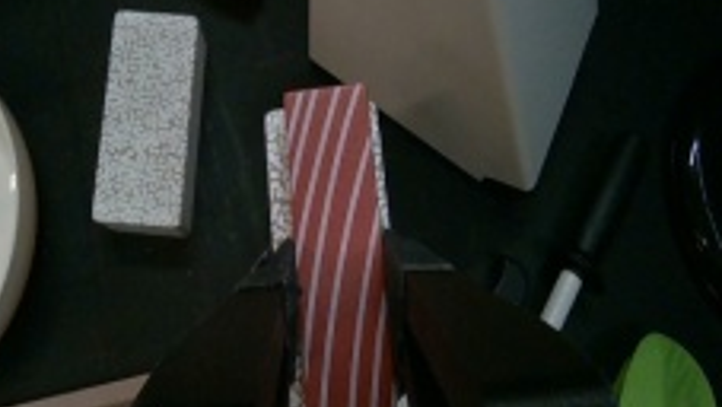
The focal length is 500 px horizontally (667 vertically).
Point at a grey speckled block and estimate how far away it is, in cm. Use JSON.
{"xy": [147, 163], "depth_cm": 18.3}
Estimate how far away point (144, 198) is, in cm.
18.0
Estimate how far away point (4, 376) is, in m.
0.18
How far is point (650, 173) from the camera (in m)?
0.20
